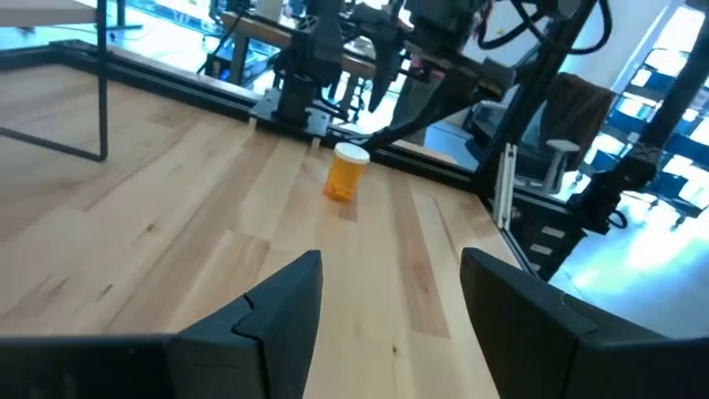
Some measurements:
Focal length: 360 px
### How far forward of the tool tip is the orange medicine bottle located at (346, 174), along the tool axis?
Approx. 337 millimetres.

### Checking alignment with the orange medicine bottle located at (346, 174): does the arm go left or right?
Left, that's it.

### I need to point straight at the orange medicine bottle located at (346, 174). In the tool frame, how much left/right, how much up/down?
It's 26 millimetres left and 65 millimetres down in the gripper's frame.

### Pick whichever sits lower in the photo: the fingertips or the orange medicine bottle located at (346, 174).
In the photo, the fingertips appear lower than the orange medicine bottle located at (346, 174).

